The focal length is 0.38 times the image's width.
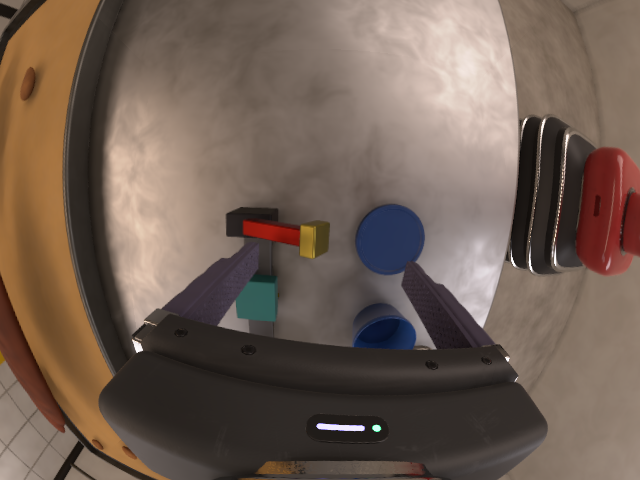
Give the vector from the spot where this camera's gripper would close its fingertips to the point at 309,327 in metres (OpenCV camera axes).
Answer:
(-0.026, 0.106, 0.133)

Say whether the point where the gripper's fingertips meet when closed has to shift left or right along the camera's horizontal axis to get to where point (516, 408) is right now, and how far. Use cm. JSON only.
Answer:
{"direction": "right", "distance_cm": 4.7}

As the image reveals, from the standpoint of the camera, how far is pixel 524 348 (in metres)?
1.371

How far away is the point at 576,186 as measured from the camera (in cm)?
35.8

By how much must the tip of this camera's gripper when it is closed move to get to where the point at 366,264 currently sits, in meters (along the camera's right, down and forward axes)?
(0.049, 0.010, 0.101)

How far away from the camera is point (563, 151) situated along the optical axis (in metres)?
0.366

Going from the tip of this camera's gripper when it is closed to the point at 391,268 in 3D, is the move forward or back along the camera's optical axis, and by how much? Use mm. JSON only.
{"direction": "forward", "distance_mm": 105}

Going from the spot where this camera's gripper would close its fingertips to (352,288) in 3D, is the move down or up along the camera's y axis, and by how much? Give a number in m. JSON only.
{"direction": "down", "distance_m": 0.044}

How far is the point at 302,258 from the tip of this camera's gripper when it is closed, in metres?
0.111

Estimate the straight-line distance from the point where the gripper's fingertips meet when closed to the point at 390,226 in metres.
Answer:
0.126

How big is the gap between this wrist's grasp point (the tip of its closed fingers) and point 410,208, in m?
0.155

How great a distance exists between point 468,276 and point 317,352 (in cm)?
34.8

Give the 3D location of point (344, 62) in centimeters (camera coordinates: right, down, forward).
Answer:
(3.1, -22.5, 25.0)

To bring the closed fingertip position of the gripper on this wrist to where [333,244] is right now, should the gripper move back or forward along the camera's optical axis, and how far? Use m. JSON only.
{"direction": "forward", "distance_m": 0.102}

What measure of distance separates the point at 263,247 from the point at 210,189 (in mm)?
103

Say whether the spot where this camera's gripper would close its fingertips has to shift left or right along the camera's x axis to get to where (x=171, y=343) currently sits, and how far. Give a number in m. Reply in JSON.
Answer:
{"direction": "left", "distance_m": 0.057}

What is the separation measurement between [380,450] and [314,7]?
41.0cm

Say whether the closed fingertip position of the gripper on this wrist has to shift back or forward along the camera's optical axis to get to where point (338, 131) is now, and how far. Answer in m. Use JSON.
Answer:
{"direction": "forward", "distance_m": 0.067}

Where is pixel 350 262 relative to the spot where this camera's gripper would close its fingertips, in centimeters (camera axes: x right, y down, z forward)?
(2.9, 0.8, 10.9)

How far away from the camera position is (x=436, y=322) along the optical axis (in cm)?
13.0
